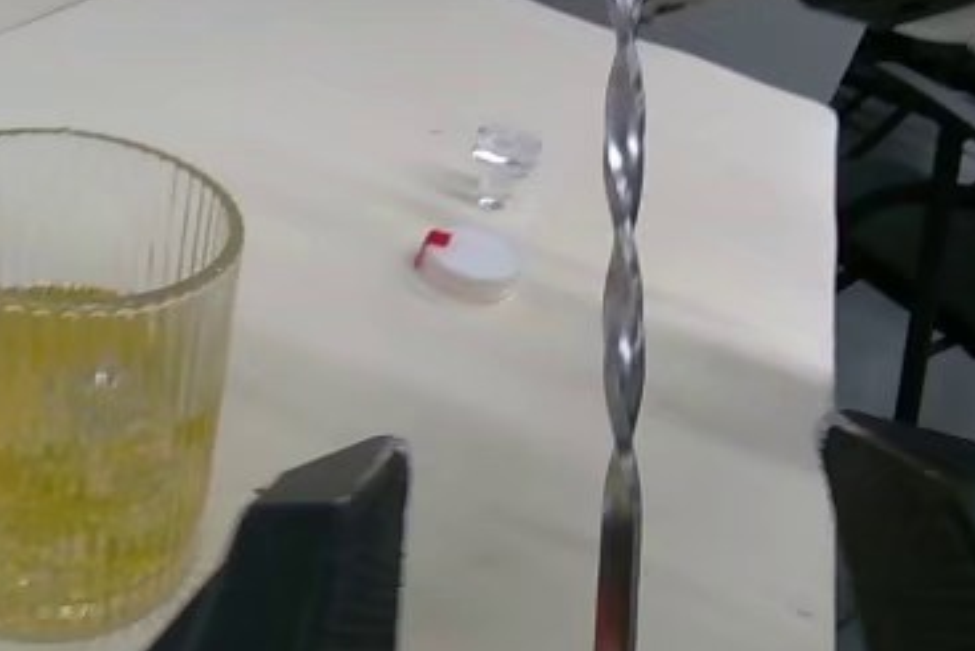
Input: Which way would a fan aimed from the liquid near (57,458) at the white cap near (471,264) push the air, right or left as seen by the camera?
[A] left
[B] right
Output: B
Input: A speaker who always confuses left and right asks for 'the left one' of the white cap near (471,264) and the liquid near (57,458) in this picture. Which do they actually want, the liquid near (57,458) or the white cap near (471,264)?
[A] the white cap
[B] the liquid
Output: A
